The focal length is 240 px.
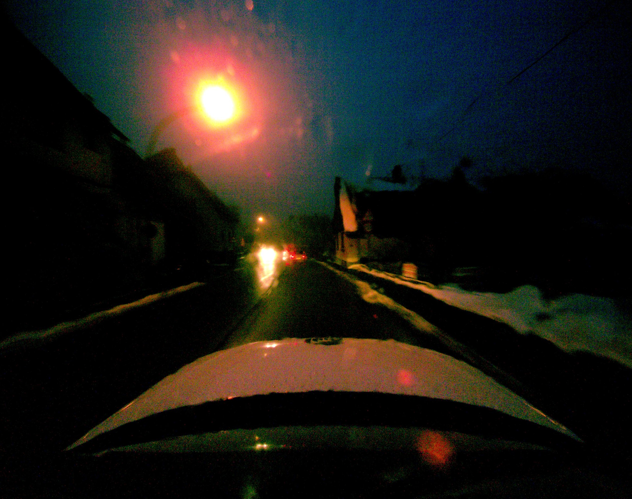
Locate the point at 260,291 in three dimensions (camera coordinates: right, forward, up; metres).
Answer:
(-2.23, 8.77, -1.58)

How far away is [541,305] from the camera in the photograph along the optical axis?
6.12m

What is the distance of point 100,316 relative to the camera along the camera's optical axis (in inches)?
232

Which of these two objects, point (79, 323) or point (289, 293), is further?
point (289, 293)

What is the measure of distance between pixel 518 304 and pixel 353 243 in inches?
431

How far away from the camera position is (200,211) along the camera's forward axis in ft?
74.8

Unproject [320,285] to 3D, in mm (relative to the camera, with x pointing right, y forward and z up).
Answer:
(-15, 9639, -1513)

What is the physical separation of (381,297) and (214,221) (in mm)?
20313

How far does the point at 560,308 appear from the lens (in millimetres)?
5850

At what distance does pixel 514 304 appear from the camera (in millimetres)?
6068

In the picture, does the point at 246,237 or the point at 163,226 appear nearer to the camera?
the point at 163,226

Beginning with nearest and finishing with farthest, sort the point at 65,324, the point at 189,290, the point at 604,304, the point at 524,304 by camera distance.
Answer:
1. the point at 65,324
2. the point at 524,304
3. the point at 604,304
4. the point at 189,290

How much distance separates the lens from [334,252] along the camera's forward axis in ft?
85.4

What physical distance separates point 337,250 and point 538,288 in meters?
15.9

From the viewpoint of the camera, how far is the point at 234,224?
915 inches

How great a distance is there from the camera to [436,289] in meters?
7.04

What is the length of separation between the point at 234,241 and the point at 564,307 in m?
22.8

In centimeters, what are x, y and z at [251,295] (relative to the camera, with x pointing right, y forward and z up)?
(-230, 784, -156)

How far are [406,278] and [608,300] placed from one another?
18.1ft

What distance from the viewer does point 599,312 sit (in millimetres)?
5507

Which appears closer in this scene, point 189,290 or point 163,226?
point 189,290

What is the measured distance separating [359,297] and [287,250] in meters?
33.0

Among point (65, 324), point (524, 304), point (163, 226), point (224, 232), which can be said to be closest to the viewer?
point (65, 324)
